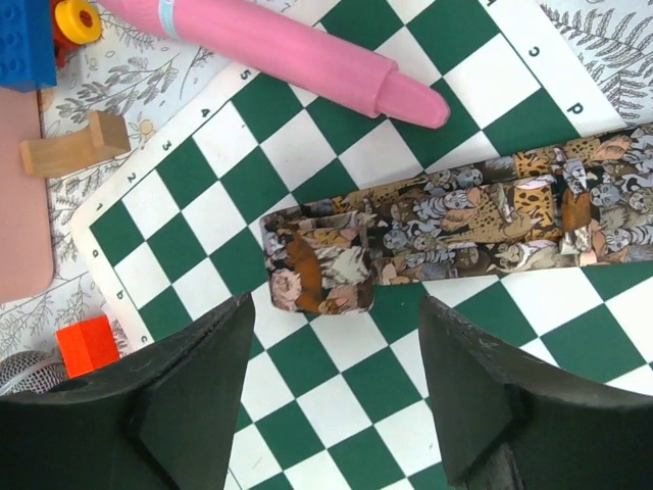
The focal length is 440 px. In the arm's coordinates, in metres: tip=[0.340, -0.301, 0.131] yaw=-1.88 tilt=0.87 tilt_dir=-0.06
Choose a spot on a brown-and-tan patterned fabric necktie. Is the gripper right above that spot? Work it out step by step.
Brown-and-tan patterned fabric necktie: pixel (536, 209)
Going straight down, the gripper lands at: (386, 274)
Error right in the picture ~ 0.078 m
Error up in the picture ~ 0.035 m
Picture right, in the arm's axes = (cos(yaw), sin(yaw)) = (cos(-1.88), sin(-1.88)) = (-0.304, -0.953)
Picture up, in the arm's axes = (-sin(yaw), cos(yaw)) = (0.953, -0.304)
Move = error right * picture right + error up * picture up = 0.078 * (-0.304, -0.953) + 0.035 * (0.953, -0.304) = (0.010, -0.085) m
Goal = tip + move = (0.340, -0.301) + (0.010, -0.085) = (0.350, -0.386) m
Length of the move = sqrt(0.010**2 + (-0.085)**2) = 0.086 m
Lined up (within 0.02 m)? 0.086 >= 0.02, so no
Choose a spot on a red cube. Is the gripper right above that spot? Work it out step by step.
Red cube: pixel (87, 344)
Going straight down, the gripper lands at: (386, 274)
Error right in the picture ~ -0.211 m
Error up in the picture ~ -0.055 m
Picture right, in the arm's axes = (cos(yaw), sin(yaw)) = (cos(-1.88), sin(-1.88)) = (-0.304, -0.953)
Picture up, in the arm's axes = (-sin(yaw), cos(yaw)) = (0.953, -0.304)
Move = error right * picture right + error up * picture up = -0.211 * (-0.304, -0.953) + (-0.055) * (0.953, -0.304) = (0.012, 0.218) m
Goal = tip + move = (0.340, -0.301) + (0.012, 0.218) = (0.352, -0.083) m
Length of the move = sqrt(0.012**2 + 0.218**2) = 0.218 m
Lined up (within 0.02 m)? 0.218 >= 0.02, so no
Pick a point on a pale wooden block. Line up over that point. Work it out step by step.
Pale wooden block: pixel (71, 146)
Going straight down, the gripper lands at: (386, 274)
Error right in the picture ~ -0.229 m
Error up in the picture ~ 0.085 m
Picture right, in the arm's axes = (cos(yaw), sin(yaw)) = (cos(-1.88), sin(-1.88)) = (-0.304, -0.953)
Picture up, in the arm's axes = (-sin(yaw), cos(yaw)) = (0.953, -0.304)
Move = error right * picture right + error up * picture up = -0.229 * (-0.304, -0.953) + 0.085 * (0.953, -0.304) = (0.151, 0.192) m
Goal = tip + move = (0.340, -0.301) + (0.151, 0.192) = (0.491, -0.109) m
Length of the move = sqrt(0.151**2 + 0.192**2) = 0.244 m
Lined up before moving (within 0.02 m)? 0.244 >= 0.02, so no
